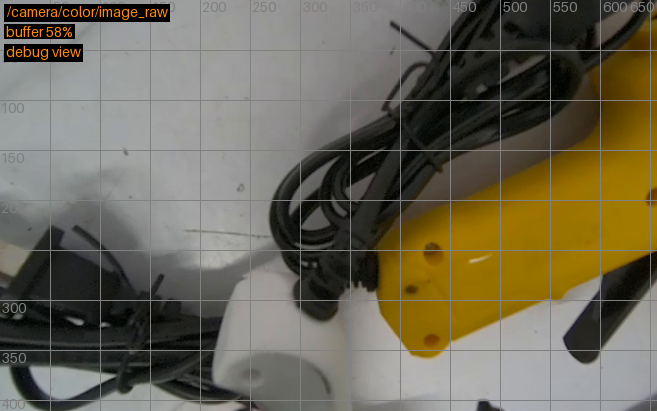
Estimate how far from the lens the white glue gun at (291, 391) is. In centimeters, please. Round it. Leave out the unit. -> 10
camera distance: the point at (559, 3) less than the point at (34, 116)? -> Yes.
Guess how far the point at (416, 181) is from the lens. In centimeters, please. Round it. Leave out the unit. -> 10
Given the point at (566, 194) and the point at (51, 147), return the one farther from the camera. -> point at (51, 147)
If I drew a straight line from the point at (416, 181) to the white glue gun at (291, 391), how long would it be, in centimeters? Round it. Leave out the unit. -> 5
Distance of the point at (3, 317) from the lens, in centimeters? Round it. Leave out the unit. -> 11
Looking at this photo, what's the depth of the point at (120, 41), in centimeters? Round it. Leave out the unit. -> 11
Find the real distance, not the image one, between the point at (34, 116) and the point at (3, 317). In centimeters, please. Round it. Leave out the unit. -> 5
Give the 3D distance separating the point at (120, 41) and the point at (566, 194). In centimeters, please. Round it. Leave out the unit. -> 11
